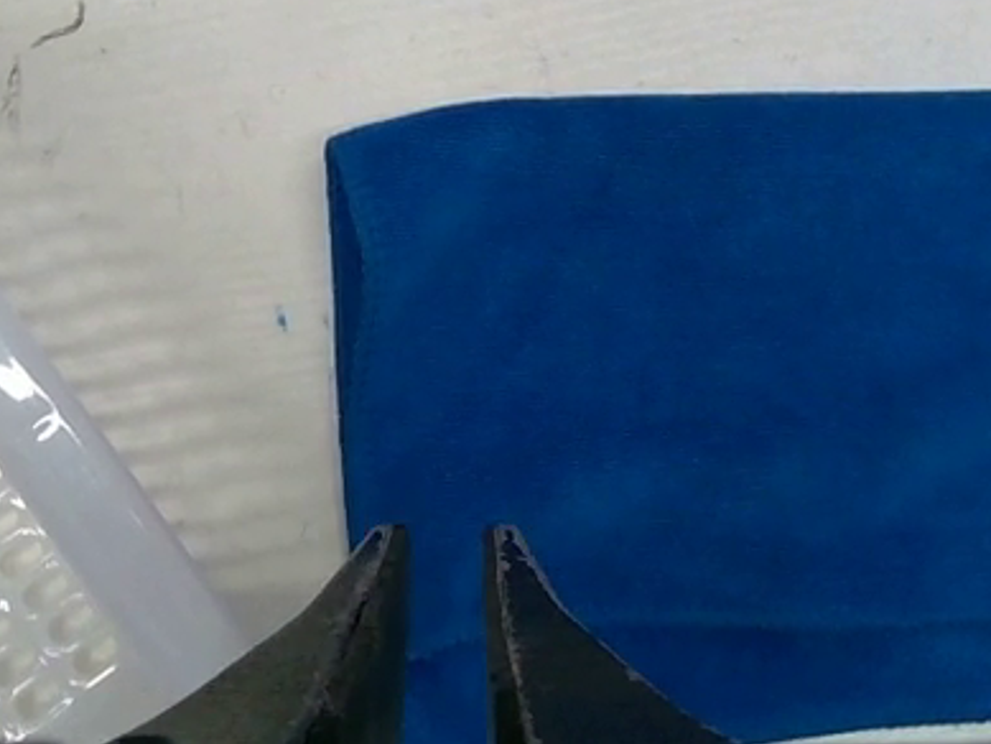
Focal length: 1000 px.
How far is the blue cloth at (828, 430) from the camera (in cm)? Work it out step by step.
True span: about 15.7 cm
Opposite edges: (813, 98), (842, 727)
Span in pixels = sqrt((842 - 813)^2 + (727 - 98)^2) = 630 px
Distance from the camera = focal length * true span / span in pixels = 1000 * 15.7 / 630 = 24.9 cm
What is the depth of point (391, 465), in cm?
23.8
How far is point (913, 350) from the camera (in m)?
0.249
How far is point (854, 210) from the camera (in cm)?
25.1
